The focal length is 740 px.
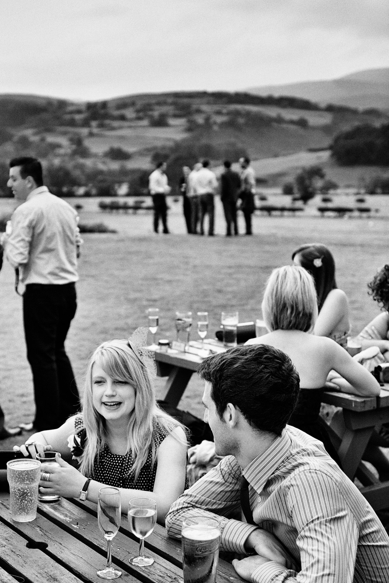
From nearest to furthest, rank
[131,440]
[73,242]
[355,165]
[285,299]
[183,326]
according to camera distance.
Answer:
1. [131,440]
2. [285,299]
3. [183,326]
4. [73,242]
5. [355,165]

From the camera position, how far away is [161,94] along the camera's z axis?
3069 centimetres

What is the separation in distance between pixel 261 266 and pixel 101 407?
11.5 metres

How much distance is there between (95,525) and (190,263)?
11.9m

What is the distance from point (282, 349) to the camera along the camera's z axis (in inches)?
130

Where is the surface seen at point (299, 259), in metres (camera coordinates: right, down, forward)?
(0.57, -0.17, 4.06)

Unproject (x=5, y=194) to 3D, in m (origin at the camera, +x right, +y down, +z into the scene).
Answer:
(-6.77, -3.47, 26.52)

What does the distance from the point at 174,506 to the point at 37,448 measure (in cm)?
48

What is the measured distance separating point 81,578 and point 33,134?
29517 mm

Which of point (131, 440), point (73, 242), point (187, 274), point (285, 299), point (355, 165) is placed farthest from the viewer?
point (355, 165)

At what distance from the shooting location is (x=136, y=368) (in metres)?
2.31

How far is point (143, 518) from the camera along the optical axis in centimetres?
169

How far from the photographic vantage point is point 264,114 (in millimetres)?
32074

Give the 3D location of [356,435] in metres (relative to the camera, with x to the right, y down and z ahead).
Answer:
(0.75, 0.67, 3.45)

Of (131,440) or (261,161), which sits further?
(261,161)

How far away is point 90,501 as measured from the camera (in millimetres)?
2190

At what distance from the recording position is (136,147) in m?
31.4

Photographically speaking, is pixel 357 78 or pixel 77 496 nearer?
pixel 77 496

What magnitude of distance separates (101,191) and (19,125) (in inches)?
177

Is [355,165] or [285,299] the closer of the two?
[285,299]

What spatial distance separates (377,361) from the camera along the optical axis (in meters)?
3.78

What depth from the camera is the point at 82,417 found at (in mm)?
2444

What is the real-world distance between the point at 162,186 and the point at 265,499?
14.3 m
